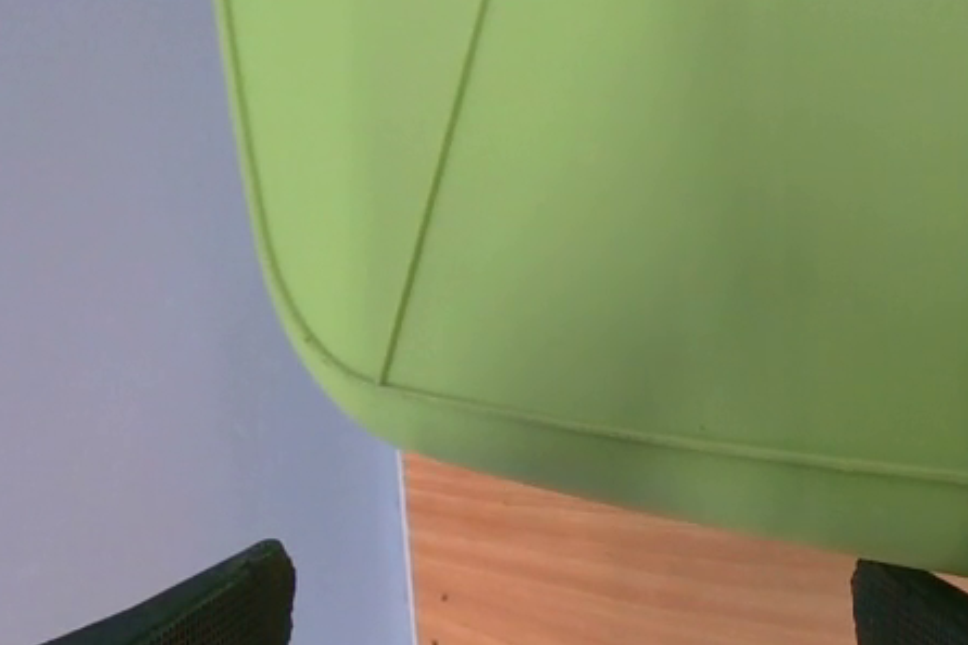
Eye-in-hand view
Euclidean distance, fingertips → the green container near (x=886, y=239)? 3 in.
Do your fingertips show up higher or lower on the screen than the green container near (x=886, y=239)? Lower.
